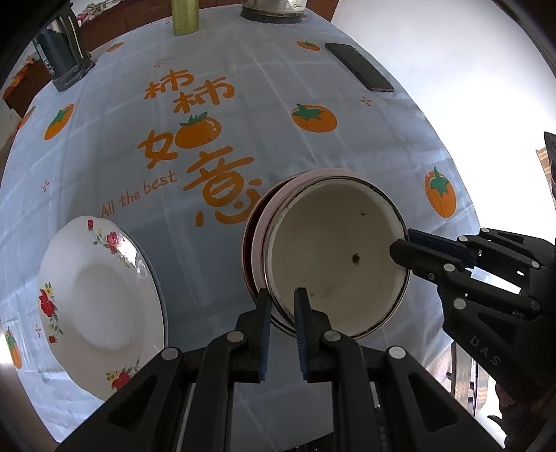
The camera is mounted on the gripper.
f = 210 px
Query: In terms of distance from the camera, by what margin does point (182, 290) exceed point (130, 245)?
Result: 4.1 centimeters
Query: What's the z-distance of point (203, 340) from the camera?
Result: 17.6 centimeters
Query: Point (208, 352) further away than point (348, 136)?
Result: no
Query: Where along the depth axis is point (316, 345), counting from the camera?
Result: 7.5 centimeters
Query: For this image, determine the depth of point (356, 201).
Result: 14.6 centimeters
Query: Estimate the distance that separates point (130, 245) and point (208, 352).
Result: 12.3 centimeters
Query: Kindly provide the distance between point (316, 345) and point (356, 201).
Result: 10.6 centimeters
